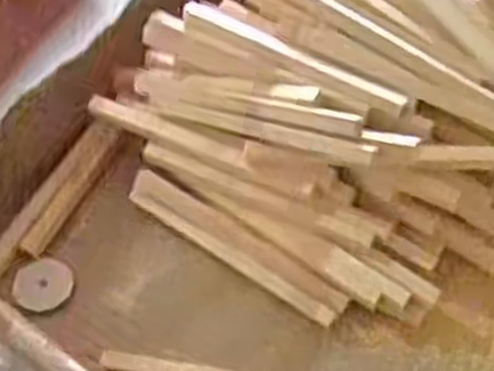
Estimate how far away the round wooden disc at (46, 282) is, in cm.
56.2
